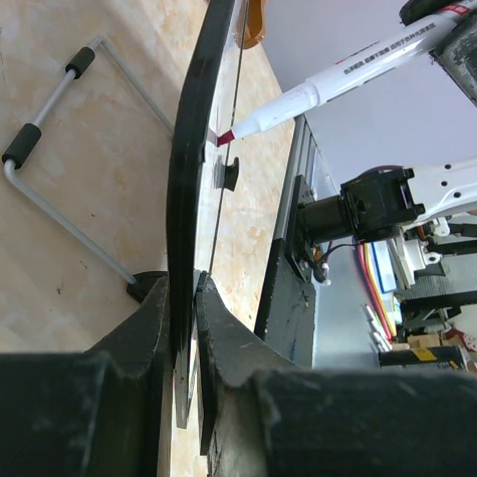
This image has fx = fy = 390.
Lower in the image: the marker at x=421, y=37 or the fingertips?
The fingertips.
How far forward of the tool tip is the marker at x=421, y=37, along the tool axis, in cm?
4.4 cm.
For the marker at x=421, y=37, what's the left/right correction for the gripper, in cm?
Right by 7.3 cm.
